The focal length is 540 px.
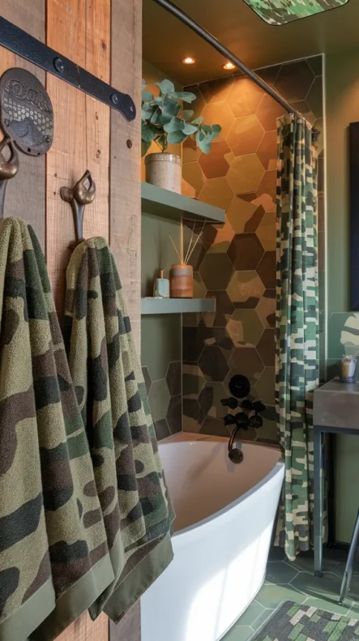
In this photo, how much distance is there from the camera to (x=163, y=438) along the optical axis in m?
3.28

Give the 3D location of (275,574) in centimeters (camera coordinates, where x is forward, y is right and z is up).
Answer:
(272, 48, -127)

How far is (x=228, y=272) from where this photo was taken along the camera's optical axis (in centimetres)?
336

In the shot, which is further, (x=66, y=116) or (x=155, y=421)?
(x=155, y=421)

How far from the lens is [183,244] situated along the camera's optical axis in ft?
11.4

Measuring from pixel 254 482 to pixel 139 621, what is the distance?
1.86m

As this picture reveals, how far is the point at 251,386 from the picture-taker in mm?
3284

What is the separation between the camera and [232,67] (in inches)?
126

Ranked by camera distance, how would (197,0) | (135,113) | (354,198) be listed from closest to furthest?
(135,113), (197,0), (354,198)

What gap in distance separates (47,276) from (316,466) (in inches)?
85.9

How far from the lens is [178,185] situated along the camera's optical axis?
2.63 metres

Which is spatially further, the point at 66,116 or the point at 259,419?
the point at 259,419

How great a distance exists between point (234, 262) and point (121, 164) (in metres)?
2.26

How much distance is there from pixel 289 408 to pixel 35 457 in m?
2.16

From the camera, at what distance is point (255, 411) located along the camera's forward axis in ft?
10.5

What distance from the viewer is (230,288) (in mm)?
3351

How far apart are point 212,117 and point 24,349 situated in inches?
117

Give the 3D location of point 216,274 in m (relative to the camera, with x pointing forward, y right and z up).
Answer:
(3.40, 0.24, 0.29)

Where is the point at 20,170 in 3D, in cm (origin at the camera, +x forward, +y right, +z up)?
(85, -25, 24)

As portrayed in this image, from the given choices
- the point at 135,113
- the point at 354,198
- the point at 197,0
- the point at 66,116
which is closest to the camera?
the point at 66,116

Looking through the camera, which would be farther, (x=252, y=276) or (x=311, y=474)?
(x=252, y=276)

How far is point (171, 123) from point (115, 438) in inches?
65.8

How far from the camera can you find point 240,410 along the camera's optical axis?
10.9 feet
